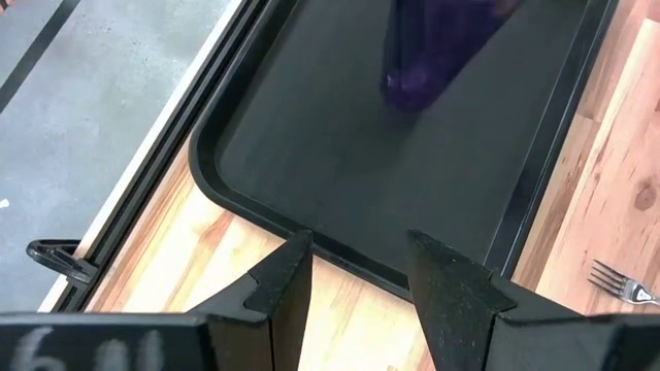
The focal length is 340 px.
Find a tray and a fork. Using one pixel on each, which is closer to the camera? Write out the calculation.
Tray: at (322, 163), depth ~ 36.8 cm
Fork: at (626, 289), depth ~ 32.9 cm
Compare the depths: 32.9 < 36.8
Closer to the camera: fork
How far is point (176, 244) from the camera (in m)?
0.360
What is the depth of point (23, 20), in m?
1.433
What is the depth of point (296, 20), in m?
0.403
